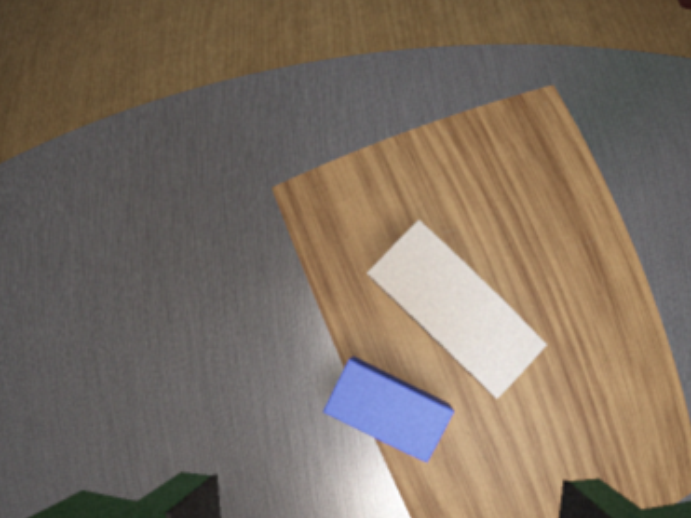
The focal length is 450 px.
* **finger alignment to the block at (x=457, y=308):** Right by 0.035 metres, up by 0.064 metres.
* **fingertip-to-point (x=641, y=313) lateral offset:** Right by 0.163 metres.
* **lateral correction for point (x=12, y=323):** Left.
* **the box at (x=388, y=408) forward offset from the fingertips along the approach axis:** 0.112 metres.
